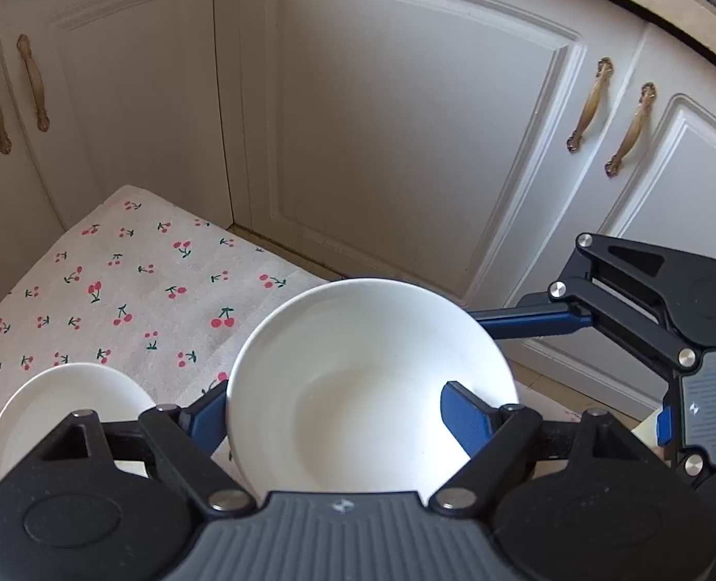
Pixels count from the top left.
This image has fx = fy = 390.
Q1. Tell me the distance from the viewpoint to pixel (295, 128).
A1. I'd estimate 63.0cm.

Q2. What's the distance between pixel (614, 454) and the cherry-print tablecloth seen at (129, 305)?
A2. approx 26.3cm

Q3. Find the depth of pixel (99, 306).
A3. Close to 21.9cm.

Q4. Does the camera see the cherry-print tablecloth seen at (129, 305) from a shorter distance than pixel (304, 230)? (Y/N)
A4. Y

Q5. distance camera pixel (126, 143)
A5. Estimated at 49.9cm.

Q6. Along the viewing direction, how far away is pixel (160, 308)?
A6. That's 22.5cm.

